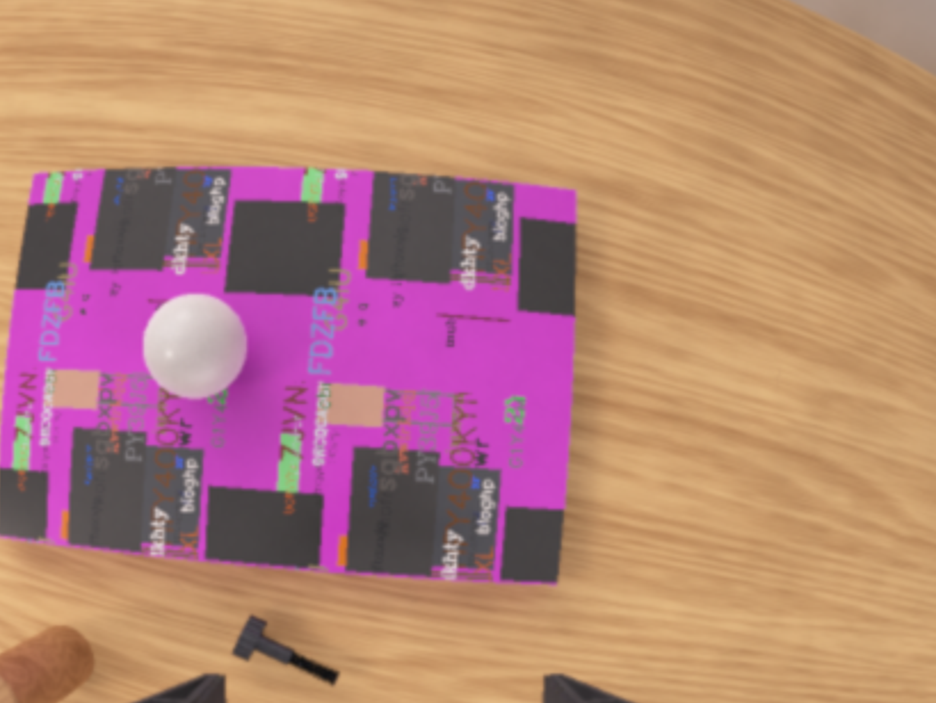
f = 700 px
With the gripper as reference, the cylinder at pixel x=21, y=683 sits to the left.
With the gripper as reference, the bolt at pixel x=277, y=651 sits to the left.
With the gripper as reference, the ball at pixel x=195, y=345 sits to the left.
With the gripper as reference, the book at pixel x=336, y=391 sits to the left.
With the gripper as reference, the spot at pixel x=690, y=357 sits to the right.
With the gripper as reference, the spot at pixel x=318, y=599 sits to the left.
